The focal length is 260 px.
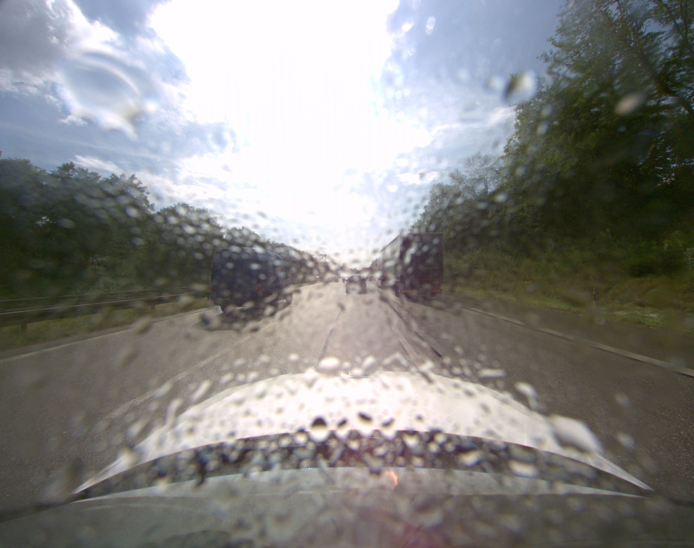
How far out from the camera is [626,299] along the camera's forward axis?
10.8 m

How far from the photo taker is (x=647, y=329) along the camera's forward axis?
6.82m

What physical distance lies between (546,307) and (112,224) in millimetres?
48837

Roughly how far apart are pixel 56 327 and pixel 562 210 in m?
29.3

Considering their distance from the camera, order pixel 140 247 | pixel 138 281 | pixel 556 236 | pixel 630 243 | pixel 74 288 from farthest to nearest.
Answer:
pixel 140 247, pixel 138 281, pixel 74 288, pixel 556 236, pixel 630 243

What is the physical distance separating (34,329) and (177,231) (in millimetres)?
51443

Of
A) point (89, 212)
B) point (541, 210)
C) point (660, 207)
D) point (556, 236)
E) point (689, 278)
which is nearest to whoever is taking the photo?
point (689, 278)

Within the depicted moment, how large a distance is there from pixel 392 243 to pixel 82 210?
38.9 metres

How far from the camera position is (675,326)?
6.85m

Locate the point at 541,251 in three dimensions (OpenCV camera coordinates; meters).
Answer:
(14.84, -1.61, 20.34)

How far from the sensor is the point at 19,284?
25.7 m

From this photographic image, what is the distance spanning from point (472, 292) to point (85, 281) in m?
43.5

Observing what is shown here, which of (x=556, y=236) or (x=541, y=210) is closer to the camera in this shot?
(x=556, y=236)

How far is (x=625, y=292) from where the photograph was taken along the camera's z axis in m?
11.2

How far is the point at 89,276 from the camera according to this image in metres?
33.2

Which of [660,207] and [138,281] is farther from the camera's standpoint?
[138,281]

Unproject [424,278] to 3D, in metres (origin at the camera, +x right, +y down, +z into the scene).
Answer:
(4.19, 0.35, 15.04)

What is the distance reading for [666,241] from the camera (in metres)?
11.0

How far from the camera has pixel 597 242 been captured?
16225 mm

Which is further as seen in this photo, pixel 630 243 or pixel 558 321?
pixel 630 243

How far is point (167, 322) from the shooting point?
27.7ft

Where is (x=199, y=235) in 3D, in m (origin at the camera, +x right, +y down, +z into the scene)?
(-36.33, -8.73, 61.70)

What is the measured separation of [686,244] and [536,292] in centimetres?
627
